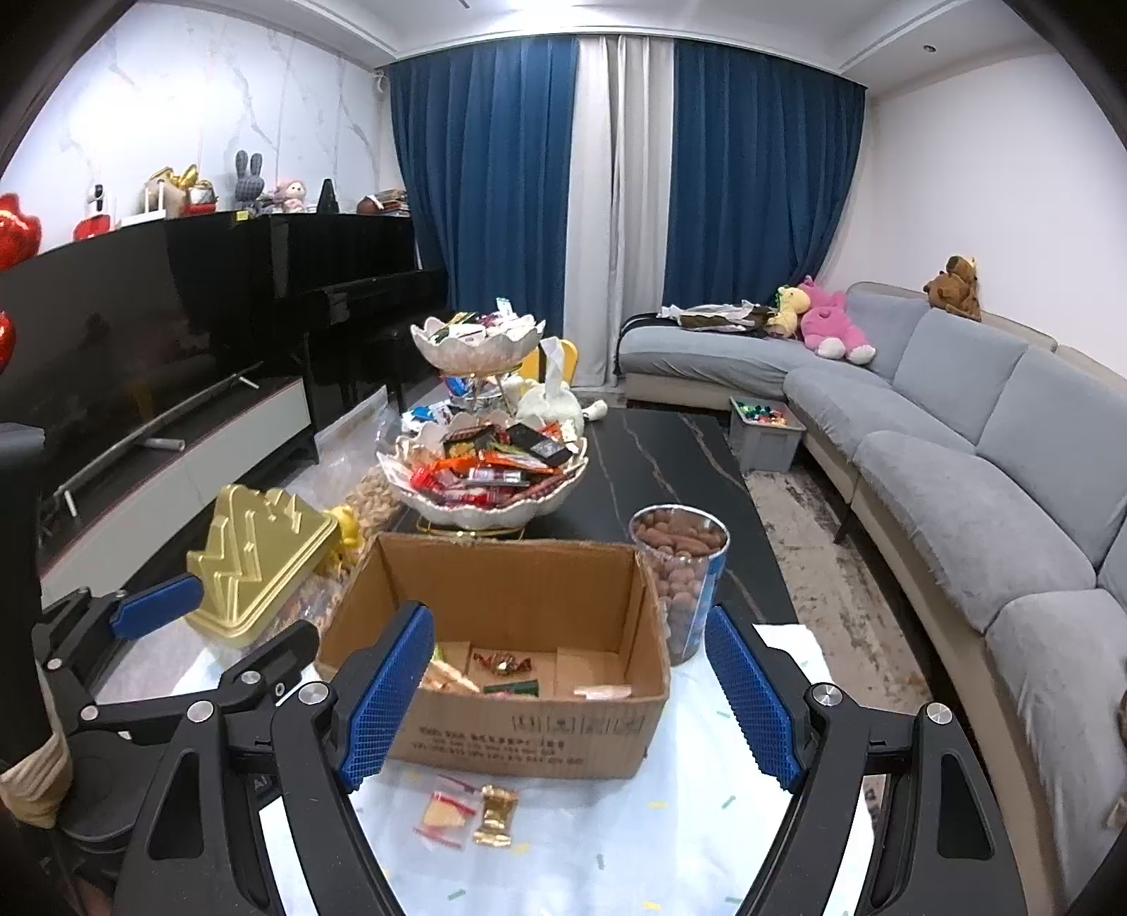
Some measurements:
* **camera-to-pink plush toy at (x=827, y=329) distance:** 184.2 cm
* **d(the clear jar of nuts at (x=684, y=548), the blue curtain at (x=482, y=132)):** 271.5 cm
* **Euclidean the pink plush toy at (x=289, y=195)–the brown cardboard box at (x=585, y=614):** 223.4 cm
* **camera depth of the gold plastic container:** 35.0 cm
